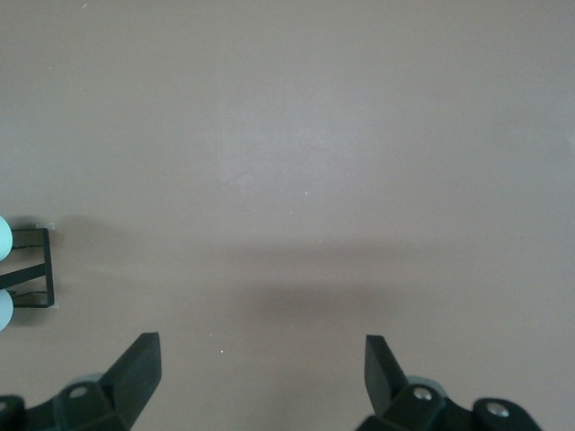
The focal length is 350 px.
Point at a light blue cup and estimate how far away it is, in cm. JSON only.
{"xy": [6, 240], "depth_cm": 48.5}
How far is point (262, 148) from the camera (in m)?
0.549
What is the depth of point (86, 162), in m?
0.559
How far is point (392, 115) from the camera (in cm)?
53.9
